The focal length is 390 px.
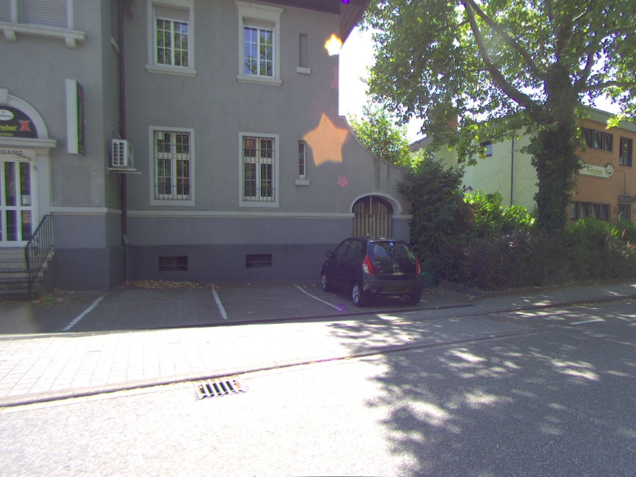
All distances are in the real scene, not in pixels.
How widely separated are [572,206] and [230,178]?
16.1 metres

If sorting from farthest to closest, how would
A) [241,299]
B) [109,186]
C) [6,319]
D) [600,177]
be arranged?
[600,177]
[109,186]
[241,299]
[6,319]

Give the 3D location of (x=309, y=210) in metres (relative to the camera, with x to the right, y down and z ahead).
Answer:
(-0.25, -0.88, 12.66)

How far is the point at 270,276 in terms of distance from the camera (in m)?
12.4

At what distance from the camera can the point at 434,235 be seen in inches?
497

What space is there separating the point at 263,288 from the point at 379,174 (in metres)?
5.56

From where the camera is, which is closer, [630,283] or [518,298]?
[518,298]

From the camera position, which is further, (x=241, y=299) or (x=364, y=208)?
(x=364, y=208)

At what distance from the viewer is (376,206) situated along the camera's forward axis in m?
13.9

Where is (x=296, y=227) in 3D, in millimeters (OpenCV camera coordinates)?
(-681, -349, 12646)

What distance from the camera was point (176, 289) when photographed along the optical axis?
10.3 meters

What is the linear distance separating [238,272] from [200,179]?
2917 millimetres

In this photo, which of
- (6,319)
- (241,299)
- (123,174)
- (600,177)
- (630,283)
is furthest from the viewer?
(600,177)

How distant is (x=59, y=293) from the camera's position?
30.3ft

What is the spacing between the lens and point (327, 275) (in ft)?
35.9

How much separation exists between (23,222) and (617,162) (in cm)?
2525

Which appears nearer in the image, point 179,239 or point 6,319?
point 6,319

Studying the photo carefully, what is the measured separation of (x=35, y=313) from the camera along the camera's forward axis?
24.7 ft

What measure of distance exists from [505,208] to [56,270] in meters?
15.9

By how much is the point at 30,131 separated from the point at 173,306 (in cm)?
550

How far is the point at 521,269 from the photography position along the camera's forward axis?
10874 millimetres

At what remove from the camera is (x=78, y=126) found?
9.75 metres

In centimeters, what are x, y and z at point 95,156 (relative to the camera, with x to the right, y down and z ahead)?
(-538, -193, 988)
